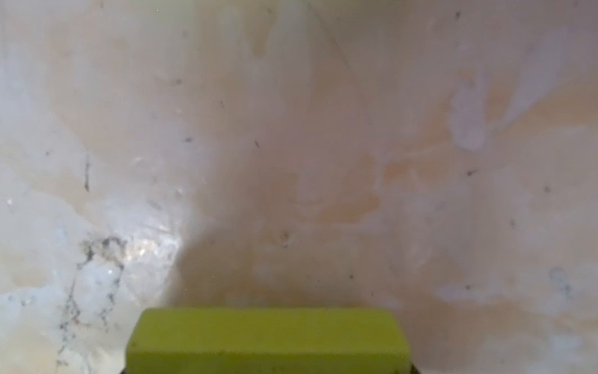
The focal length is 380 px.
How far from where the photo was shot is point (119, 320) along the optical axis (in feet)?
0.34

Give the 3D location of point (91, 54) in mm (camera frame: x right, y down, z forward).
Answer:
(-48, -29, 81)

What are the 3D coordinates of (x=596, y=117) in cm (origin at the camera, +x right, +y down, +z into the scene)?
(6.4, -1.4, 9.0)

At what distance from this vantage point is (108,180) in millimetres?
90

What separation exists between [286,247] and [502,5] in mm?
68

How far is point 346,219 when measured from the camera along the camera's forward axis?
95 millimetres

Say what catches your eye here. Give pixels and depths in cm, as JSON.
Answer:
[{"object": "flat lime-green wooden block", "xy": [267, 344], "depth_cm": 8.2}]

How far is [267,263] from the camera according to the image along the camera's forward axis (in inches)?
3.86

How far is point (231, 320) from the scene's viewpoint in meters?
0.09

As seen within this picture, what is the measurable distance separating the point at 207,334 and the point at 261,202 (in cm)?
3.1

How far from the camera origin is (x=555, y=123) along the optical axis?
0.09 meters

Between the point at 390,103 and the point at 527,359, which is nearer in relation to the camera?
the point at 390,103

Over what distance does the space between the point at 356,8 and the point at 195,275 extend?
2.84 inches

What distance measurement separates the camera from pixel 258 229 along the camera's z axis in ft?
0.31

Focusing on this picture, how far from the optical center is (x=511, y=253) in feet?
0.33

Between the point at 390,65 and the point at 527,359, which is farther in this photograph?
the point at 527,359

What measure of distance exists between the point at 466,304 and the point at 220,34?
87mm

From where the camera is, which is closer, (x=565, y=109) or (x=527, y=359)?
(x=565, y=109)
